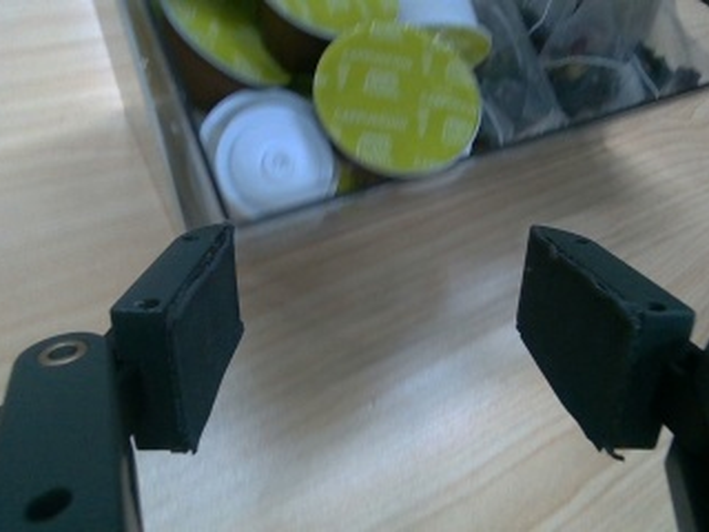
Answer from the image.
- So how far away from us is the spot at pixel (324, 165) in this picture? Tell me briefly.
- Close to 15.3 centimeters.
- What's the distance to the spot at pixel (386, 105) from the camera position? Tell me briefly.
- 14.4 centimeters or so.
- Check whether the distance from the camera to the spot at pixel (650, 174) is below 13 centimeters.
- No
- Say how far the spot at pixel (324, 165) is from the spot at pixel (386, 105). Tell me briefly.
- That's roughly 2.7 centimeters.
